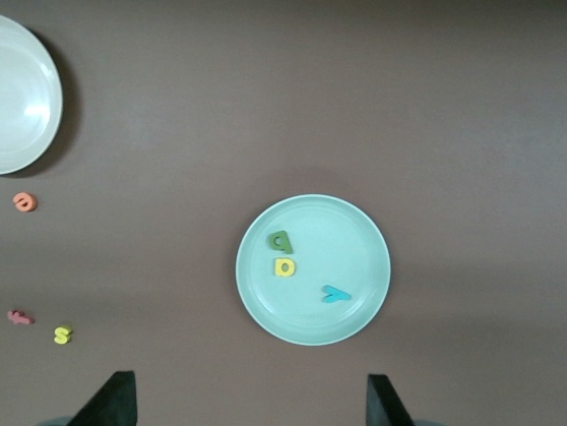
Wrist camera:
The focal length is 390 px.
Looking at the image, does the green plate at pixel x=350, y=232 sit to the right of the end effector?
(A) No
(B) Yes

(B)

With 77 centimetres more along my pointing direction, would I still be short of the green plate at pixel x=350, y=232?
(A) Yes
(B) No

(B)

